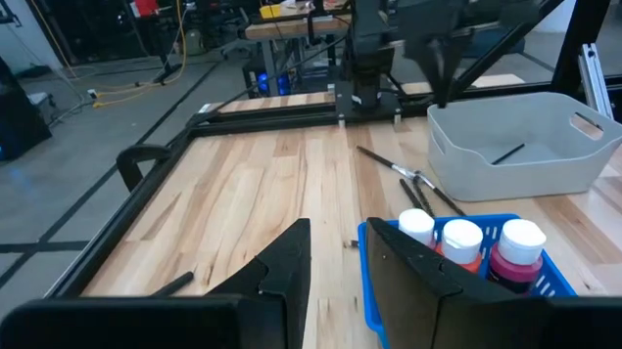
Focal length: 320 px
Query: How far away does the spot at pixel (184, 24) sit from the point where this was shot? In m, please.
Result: 4.333 m.
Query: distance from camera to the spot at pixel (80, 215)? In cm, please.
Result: 192.8 cm.
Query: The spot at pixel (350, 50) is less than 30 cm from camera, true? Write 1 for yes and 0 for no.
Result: 0
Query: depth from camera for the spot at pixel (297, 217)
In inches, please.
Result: 16.6 in.
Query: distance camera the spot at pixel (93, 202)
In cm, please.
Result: 203.3 cm.
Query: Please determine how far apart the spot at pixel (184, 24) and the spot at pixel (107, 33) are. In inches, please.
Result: 48.1 in.
